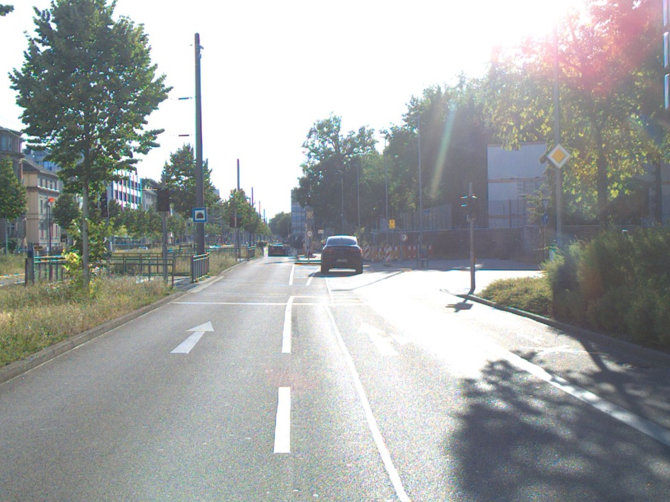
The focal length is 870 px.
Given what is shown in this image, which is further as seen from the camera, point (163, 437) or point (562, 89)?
point (562, 89)

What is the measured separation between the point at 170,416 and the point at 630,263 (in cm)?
1051

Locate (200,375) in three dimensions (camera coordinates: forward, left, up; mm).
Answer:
(10121, 1550, -1374)

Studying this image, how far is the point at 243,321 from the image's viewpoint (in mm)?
17261

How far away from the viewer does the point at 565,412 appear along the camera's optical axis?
8080 mm

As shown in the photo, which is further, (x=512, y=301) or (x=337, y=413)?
(x=512, y=301)

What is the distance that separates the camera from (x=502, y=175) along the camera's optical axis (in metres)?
71.3

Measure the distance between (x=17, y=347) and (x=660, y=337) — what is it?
8.91 meters

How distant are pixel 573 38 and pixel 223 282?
16.2m

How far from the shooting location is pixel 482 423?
7.51 meters

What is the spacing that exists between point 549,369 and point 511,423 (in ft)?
11.6

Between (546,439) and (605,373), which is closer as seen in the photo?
(546,439)

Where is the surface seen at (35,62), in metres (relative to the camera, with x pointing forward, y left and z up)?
(19.45, 6.64, 3.97)

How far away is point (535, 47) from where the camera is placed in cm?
2440

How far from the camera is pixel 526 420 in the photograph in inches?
301

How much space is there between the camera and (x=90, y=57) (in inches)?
742

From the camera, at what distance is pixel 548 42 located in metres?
22.7

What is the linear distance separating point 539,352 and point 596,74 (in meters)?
11.9

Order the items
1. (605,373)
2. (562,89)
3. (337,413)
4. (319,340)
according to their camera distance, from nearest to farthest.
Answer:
(337,413) → (605,373) → (319,340) → (562,89)

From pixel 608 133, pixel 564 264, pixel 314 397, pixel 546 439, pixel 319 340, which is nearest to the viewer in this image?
pixel 546 439

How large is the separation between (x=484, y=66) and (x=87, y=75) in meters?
10.5

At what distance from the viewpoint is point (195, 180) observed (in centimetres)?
4680

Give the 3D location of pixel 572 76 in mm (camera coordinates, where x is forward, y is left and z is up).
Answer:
(24378, -6700, 4689)
